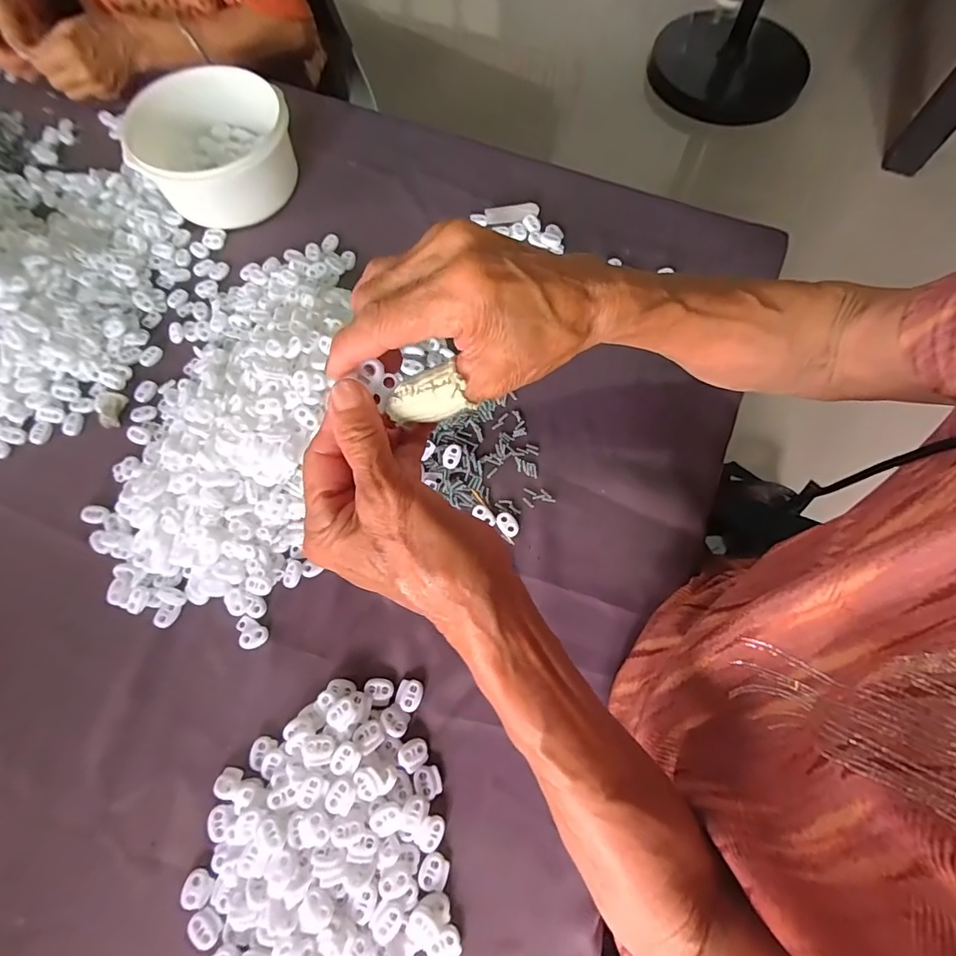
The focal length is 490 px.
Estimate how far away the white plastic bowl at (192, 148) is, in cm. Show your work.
Endpoints: (120, 148), (293, 148)
Real span ≈ 18.3 cm
Apparent span = 293 − 120 = 173 px
Distance from the camera = focal length × real span ÷ apparent span = 490 × 18.3 ÷ 173 = 51.8 cm
